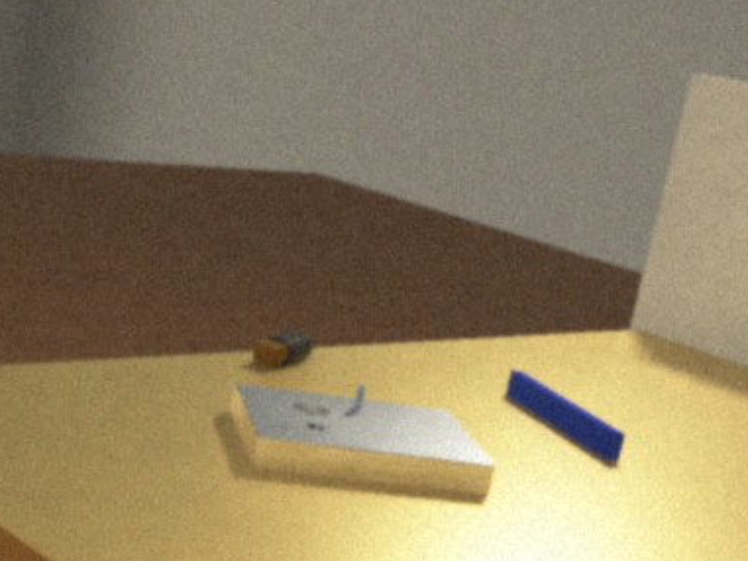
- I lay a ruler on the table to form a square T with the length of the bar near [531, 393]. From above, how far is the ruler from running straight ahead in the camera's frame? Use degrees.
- Approx. 66°.
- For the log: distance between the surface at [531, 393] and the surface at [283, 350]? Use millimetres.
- Approx. 170 millimetres.
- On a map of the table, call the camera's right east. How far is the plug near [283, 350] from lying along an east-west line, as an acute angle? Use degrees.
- Approx. 67°.
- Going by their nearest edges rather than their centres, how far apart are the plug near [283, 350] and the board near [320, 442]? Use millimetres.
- Approx. 102 millimetres.
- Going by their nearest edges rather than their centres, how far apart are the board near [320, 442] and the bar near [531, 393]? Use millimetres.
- Approx. 102 millimetres.
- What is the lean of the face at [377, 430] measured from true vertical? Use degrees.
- Approx. 90°.
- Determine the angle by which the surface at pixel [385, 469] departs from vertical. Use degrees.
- Approx. 0°.
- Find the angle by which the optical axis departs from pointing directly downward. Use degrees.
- Approx. 80°.
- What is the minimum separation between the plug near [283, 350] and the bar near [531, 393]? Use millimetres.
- Approx. 137 millimetres.
